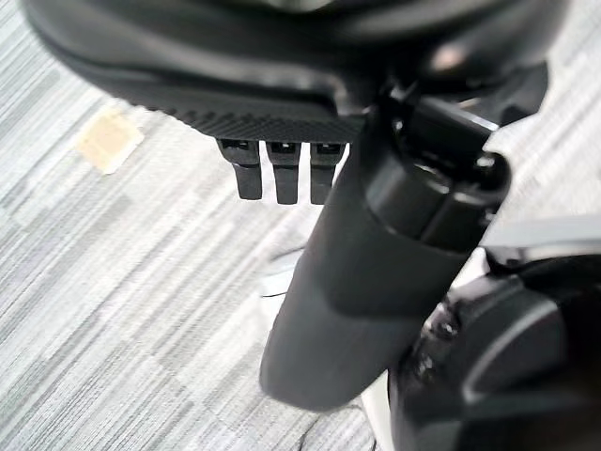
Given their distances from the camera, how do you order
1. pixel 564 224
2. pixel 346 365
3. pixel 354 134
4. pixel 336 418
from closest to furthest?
1. pixel 354 134
2. pixel 346 365
3. pixel 564 224
4. pixel 336 418

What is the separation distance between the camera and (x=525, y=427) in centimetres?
12.3

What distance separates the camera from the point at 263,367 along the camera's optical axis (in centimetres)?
12.2

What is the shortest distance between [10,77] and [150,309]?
2.297 feet

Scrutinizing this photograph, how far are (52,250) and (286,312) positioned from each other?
0.82 m

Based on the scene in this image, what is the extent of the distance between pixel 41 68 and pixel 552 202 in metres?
1.28

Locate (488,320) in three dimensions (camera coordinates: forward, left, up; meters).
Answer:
(0.145, -0.089, -0.043)

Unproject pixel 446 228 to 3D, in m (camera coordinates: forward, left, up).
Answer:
(0.064, -0.030, 0.002)

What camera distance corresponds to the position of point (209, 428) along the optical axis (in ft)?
2.02

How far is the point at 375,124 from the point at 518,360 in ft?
0.44

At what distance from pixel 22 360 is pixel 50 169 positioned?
1.465 feet

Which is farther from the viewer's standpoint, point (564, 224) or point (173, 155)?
point (173, 155)

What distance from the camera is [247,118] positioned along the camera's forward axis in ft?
0.21

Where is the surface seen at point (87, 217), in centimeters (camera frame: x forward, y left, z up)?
(66.9, 53.2, 4.5)

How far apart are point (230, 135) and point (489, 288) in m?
0.17

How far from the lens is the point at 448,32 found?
0.05m

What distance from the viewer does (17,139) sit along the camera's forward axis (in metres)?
0.69

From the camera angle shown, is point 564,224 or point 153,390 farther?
point 153,390

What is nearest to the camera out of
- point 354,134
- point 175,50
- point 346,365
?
point 175,50

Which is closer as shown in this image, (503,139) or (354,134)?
(354,134)

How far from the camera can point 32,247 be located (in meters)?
0.66

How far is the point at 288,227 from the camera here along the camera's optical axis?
65.5 centimetres

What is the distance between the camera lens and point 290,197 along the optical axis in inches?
6.22
